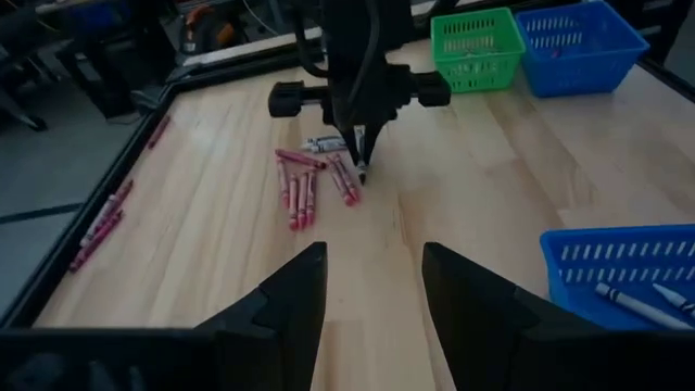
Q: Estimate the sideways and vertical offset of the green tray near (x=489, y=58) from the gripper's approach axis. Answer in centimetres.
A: right by 16.2; up by 7.1
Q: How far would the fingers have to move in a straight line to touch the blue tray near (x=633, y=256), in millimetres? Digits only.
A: 230
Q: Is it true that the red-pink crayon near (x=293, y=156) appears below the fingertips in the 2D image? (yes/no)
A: No
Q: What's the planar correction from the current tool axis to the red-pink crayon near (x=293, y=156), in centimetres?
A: left by 8.4; down by 4.9
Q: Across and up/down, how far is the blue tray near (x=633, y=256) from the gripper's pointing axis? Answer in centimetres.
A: right by 18.7; down by 6.5
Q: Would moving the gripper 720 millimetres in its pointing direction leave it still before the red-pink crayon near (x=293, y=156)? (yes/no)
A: No
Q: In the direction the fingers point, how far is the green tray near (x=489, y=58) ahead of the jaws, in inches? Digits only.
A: 14.6
